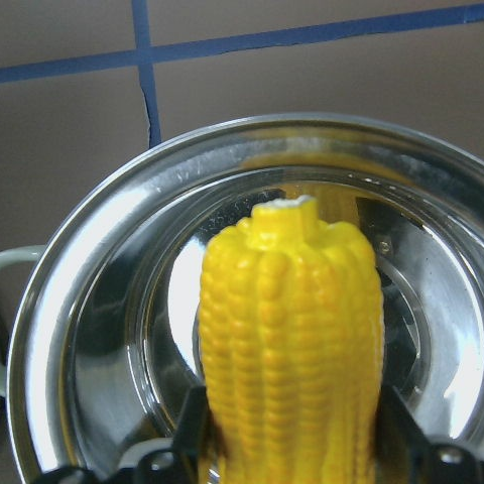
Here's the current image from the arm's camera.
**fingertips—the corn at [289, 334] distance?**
48 mm

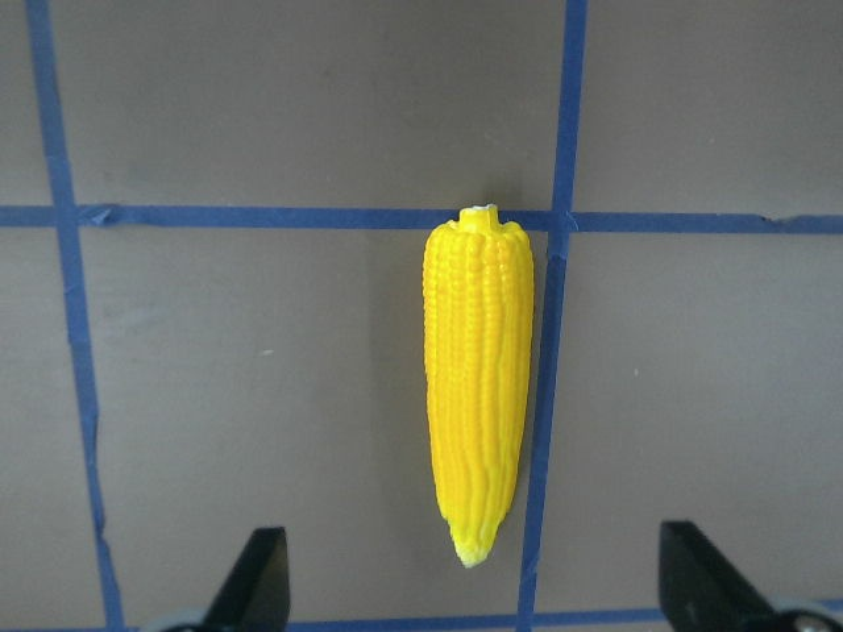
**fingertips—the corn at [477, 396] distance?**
115 mm

